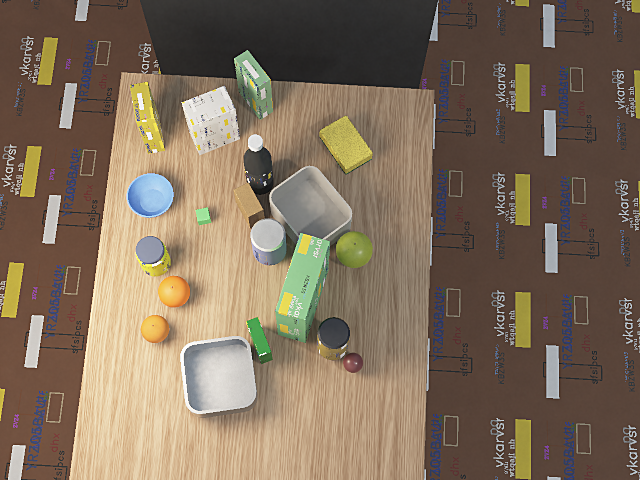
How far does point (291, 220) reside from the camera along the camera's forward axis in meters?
2.346

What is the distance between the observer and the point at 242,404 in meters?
2.218

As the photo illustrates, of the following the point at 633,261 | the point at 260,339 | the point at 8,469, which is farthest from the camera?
the point at 633,261

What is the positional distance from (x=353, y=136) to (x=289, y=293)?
46.7 centimetres

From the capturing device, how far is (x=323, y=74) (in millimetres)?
3014

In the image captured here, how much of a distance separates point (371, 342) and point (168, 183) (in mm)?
566

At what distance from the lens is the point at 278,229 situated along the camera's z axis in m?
2.226

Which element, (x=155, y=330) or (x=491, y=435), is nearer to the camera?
(x=155, y=330)

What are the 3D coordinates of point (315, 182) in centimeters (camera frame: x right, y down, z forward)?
(-1.0, -12.9, 237.4)

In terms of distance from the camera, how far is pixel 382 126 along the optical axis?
242.2 centimetres

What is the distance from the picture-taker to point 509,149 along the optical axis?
10.358ft

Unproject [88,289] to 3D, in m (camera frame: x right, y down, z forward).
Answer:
(-0.659, 0.141, 3.010)

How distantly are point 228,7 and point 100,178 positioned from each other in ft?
2.365

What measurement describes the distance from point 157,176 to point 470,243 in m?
1.086

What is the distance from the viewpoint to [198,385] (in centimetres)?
223.0

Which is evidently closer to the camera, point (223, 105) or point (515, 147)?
point (223, 105)

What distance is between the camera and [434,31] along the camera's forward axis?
3.277m
